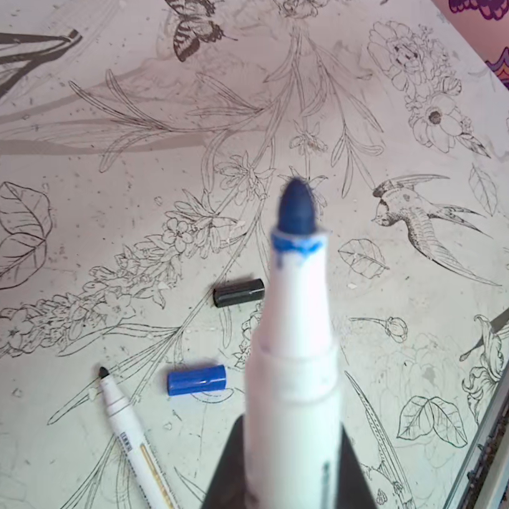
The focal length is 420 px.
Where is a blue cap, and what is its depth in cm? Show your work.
Location: (195, 380)
Edge pixels: (167, 384), (225, 377)
Size in pixels = √((225 − 167)² + (384 − 377)²) = 58 px
Physical size ≈ 3.4 cm
Distance = focal length × physical size ÷ size in pixels = 420 × 3.4 ÷ 58 = 24.6 cm
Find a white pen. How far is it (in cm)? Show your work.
Location: (299, 443)
Edge pixels: (246, 380), (339, 380)
Size in pixels = 339 − 246 = 93 px
Physical size ≈ 1.2 cm
Distance = focal length × physical size ÷ size in pixels = 420 × 1.2 ÷ 93 = 5.4 cm
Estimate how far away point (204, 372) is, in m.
0.26
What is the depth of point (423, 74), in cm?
50.3
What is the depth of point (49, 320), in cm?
24.3
